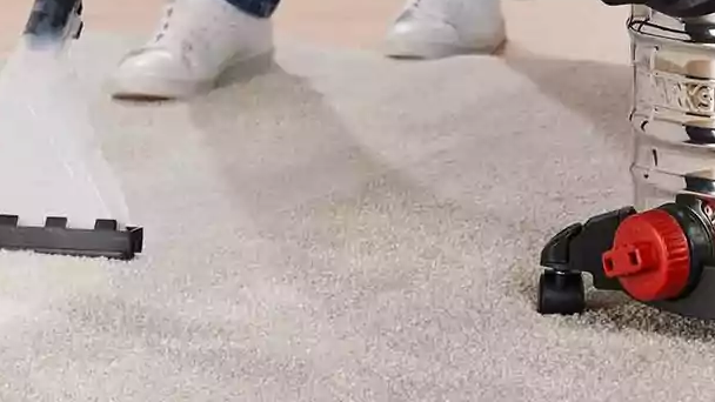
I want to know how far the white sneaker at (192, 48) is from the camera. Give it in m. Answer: 3.83
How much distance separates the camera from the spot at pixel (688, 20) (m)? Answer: 2.66
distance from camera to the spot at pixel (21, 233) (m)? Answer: 3.03
